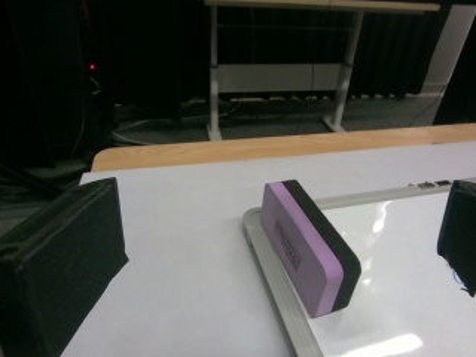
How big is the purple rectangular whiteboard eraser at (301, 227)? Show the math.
True size: about 10.9 cm
Edge pixels: (277, 182), (343, 307)
Apparent size = sqrt((343 - 277)^2 + (307 - 182)^2) = 141 px
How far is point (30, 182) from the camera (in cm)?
119.4
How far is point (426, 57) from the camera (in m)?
2.369
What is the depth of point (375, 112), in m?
2.342
